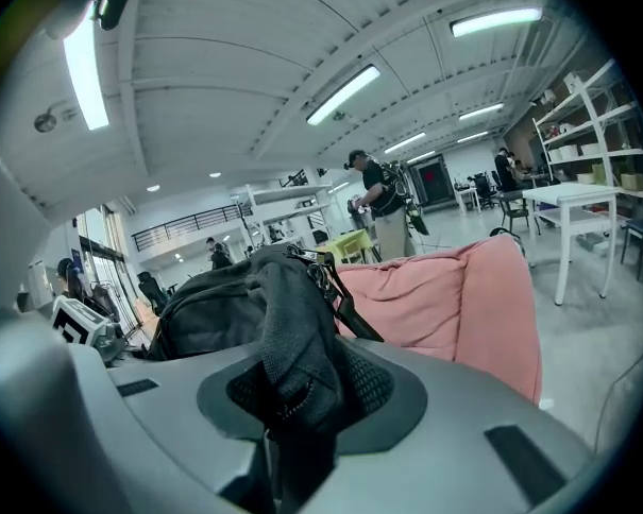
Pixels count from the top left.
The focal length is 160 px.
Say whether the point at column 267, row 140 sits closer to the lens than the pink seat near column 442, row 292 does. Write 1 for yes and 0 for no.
0
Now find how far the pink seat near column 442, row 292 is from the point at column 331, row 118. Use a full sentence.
distance from the point at column 331, row 118 to the pink seat near column 442, row 292 is roughly 3.51 m
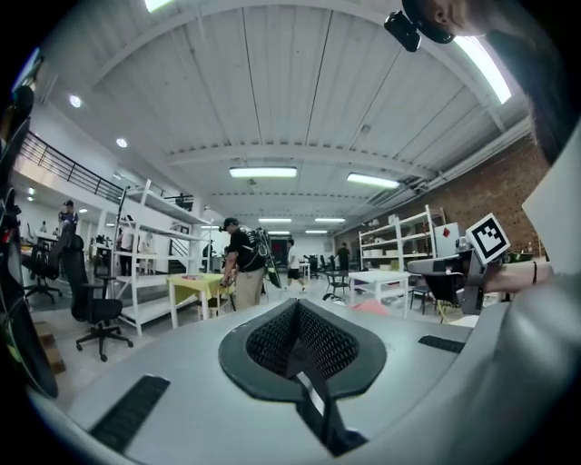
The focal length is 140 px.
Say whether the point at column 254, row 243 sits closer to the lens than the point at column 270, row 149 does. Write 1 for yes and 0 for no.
1
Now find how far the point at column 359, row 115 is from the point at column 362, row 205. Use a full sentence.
distance from the point at column 362, row 205 to the point at column 359, row 115 is roughly 3.54 m
